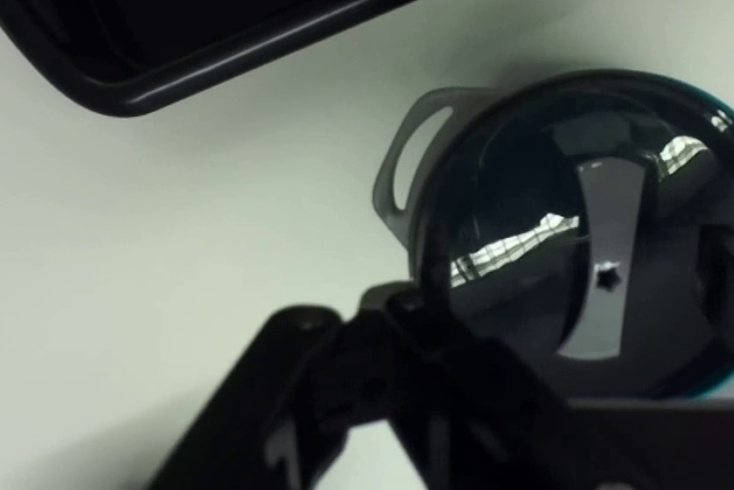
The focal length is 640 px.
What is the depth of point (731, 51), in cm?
25.7
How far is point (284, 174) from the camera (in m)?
0.28
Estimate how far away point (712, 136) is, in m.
0.18
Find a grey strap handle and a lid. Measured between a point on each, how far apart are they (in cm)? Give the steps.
Grey strap handle: pixel (467, 99), depth: about 19.0 cm
Lid: pixel (579, 182), depth: about 17.9 cm
Difference in the image plane: about 4.0 cm
Depth difference = 19.0 - 17.9 = 1.1 cm
Total distance = sqrt(difference in the image plane^2 + depth difference^2) = sqrt(4.0^2 + 1.1^2) = 4.1 cm
